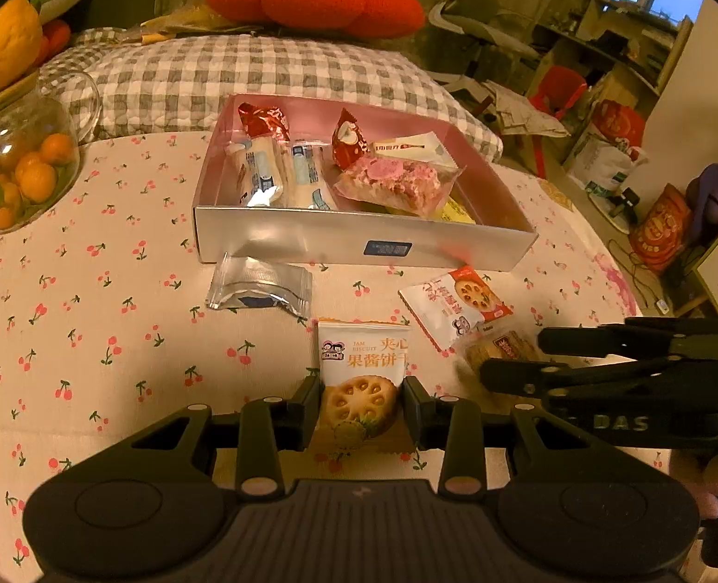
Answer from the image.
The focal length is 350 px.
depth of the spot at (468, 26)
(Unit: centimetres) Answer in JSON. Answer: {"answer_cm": 124.8}
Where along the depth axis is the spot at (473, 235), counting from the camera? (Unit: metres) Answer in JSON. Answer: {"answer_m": 0.238}
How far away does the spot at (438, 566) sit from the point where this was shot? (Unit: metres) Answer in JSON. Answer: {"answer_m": 0.038}
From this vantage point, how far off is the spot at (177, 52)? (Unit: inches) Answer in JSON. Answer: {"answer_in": 11.9}
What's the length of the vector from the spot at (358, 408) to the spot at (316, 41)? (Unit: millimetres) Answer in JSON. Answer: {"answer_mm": 488}
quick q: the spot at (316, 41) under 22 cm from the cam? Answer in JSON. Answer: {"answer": false}
